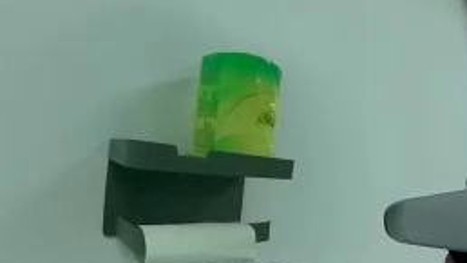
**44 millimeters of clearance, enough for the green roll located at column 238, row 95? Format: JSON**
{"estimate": false}

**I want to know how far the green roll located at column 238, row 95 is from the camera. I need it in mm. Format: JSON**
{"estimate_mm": 253}

